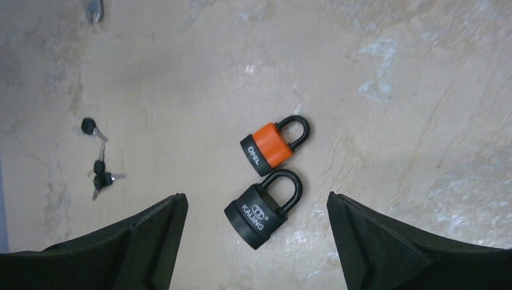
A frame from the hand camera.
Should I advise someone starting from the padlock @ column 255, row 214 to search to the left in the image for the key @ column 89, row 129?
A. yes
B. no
A

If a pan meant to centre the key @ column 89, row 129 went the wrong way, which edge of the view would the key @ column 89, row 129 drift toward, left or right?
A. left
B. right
A

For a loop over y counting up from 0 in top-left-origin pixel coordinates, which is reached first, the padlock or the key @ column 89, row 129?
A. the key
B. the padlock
A

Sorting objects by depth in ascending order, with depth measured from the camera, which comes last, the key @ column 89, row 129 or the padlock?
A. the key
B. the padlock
A

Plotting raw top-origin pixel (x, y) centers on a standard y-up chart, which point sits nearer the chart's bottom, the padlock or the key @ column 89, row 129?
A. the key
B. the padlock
A

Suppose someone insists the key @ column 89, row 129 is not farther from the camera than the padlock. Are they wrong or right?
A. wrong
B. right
A

